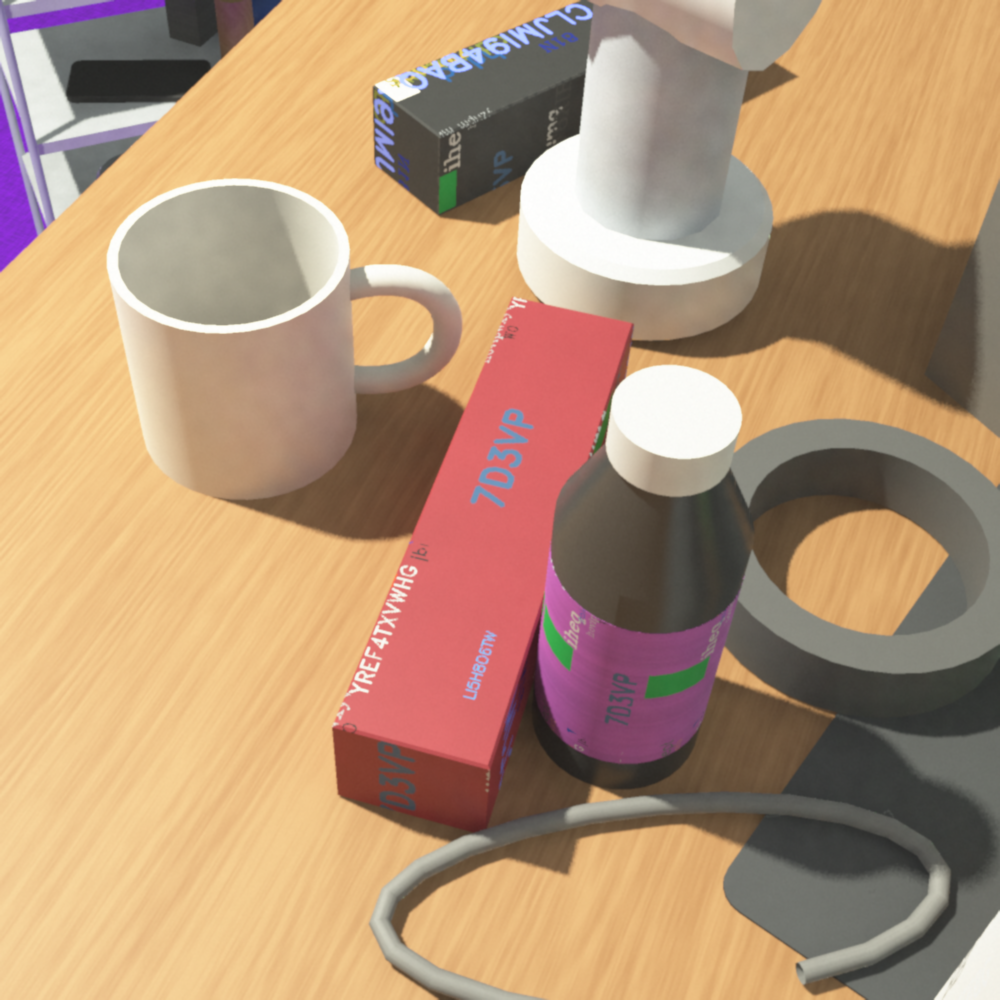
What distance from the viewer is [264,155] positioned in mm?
596

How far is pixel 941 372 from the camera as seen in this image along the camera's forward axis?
51.8cm

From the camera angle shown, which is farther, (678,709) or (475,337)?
(475,337)

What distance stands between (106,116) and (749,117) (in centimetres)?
95.3

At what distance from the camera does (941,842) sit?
39.8cm

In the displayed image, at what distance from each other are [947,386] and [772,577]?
118 mm

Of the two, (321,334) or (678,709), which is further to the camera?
(321,334)

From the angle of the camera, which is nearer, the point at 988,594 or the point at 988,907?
the point at 988,907

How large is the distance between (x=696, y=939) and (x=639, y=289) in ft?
0.769

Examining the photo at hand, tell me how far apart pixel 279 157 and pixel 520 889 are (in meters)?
0.344

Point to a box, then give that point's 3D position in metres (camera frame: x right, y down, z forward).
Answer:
[478,575], at (-0.006, 0.022, 0.406)

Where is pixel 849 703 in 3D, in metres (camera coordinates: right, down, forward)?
(0.105, 0.061, 0.420)

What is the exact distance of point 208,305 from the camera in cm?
49.4

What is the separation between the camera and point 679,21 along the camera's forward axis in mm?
437

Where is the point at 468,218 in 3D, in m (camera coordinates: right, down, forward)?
(-0.013, -0.116, 0.575)

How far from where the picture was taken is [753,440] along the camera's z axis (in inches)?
18.30

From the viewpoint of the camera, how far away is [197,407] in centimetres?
43.9

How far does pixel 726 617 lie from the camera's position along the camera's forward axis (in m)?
0.357
